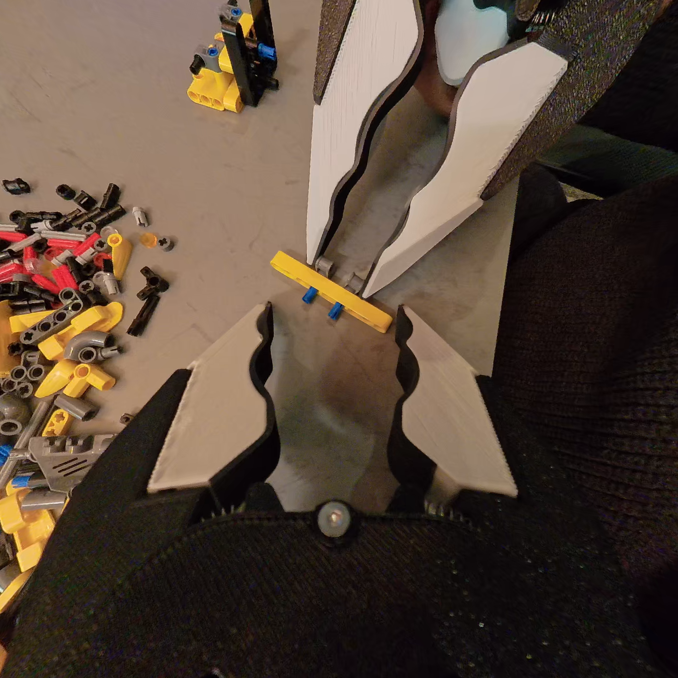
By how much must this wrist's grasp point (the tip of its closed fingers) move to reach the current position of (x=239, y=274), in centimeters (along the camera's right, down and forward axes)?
(-5.5, -2.1, 0.4)

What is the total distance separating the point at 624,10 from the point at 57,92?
0.28 m

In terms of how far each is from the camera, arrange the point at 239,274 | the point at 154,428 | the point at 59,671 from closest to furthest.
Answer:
the point at 59,671 < the point at 154,428 < the point at 239,274

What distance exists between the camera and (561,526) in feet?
0.18

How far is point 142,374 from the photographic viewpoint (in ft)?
0.47

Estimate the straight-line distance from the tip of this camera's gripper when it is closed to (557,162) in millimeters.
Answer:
305

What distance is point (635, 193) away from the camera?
17.7 cm

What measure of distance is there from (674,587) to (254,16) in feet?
1.07

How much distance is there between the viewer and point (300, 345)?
5.87 inches

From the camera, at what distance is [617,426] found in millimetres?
117

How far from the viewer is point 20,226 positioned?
151 mm

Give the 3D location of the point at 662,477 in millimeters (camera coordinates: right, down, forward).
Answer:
(118, 51, 104)

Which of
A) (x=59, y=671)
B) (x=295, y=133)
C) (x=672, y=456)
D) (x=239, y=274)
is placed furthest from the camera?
(x=295, y=133)

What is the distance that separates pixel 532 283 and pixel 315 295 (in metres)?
0.13

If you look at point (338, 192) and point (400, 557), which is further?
point (338, 192)

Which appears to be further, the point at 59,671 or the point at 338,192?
the point at 338,192

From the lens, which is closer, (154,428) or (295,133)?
(154,428)

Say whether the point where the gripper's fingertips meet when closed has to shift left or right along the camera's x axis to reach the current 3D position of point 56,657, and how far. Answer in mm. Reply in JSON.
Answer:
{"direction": "left", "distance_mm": 40}

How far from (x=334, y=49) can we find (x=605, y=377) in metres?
0.17

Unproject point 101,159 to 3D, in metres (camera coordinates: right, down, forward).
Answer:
(-0.140, -0.106, 0.168)

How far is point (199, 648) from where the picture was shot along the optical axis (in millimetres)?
38

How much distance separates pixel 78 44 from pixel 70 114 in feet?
0.18

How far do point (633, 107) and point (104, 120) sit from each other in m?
0.33

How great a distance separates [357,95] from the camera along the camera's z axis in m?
0.10

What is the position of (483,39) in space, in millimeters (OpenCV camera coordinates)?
(53, -110, 104)

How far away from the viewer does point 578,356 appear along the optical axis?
13.8cm

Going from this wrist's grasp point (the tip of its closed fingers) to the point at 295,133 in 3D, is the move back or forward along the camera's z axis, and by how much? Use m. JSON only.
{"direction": "forward", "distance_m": 0.024}
